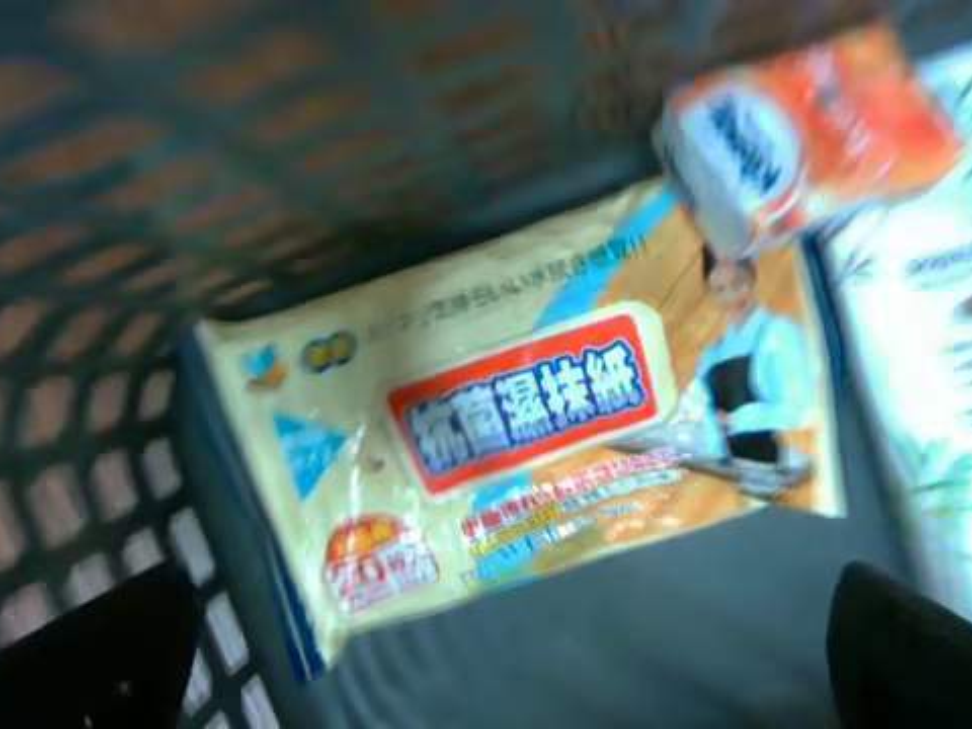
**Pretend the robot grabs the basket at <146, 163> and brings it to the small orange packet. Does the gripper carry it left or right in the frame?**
Right.

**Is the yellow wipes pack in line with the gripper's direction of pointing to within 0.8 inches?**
No.

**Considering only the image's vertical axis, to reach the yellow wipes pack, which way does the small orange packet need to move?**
Down.

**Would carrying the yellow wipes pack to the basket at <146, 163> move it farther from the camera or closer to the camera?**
Closer.

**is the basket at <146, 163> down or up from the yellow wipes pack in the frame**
Up.

